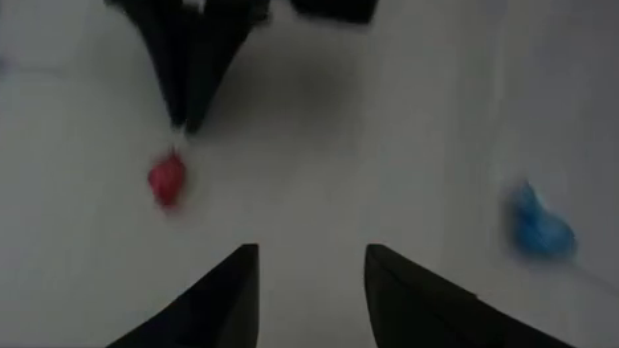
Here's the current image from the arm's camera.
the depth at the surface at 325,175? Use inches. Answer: 10.0 inches
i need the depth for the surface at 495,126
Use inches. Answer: 10.3 inches
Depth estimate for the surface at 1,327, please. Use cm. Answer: 22.6 centimeters
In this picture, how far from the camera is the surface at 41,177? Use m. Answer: 0.260 meters
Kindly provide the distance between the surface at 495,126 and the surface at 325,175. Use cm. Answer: 10.4 centimeters
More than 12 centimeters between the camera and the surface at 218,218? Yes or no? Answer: yes
